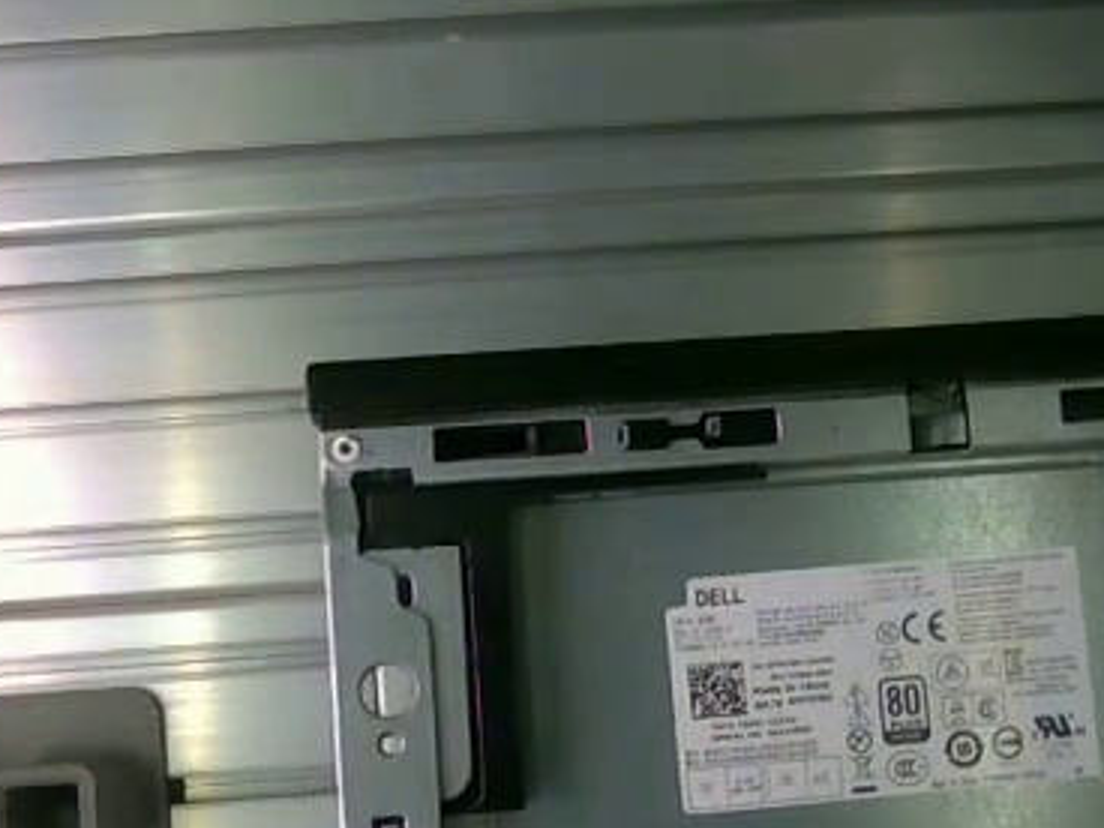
- Please check if the white sticker @ x=901, y=679's width goes beyond 7 centimeters. Write 1 for yes and 0 for no.
= 0
- Need the white sticker @ x=901, y=679's length. I need it in centimeters. No need to be exact. Just the number.
= 8
- depth from camera for the white sticker @ x=901, y=679
I need it in centimeters. No need to be exact. Just the number.
= 22
